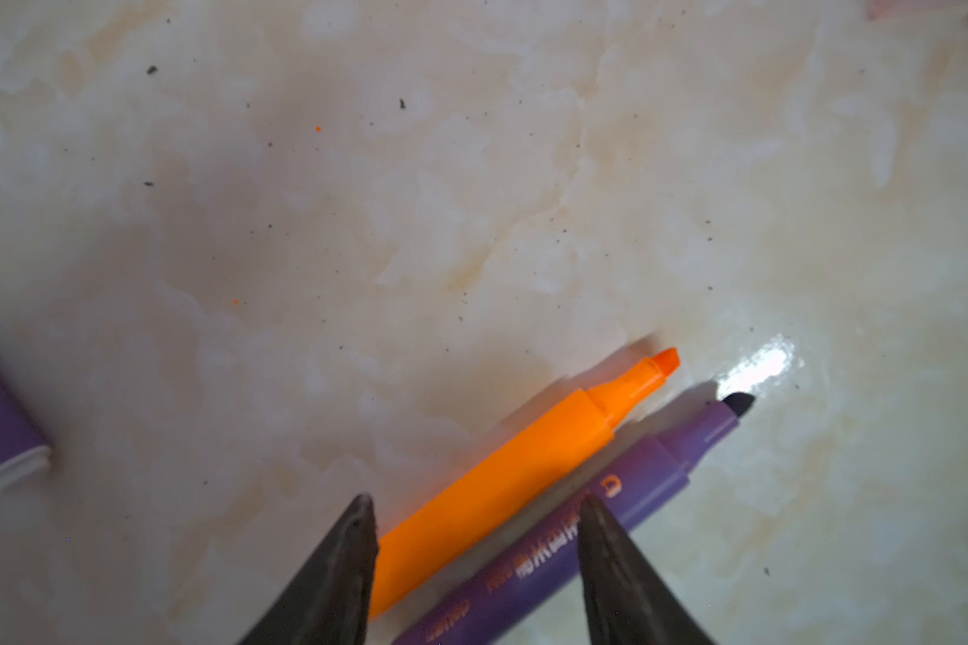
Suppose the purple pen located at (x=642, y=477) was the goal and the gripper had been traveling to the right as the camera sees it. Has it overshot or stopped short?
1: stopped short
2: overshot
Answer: 1
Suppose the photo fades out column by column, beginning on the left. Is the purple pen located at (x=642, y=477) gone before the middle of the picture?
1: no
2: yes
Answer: 1
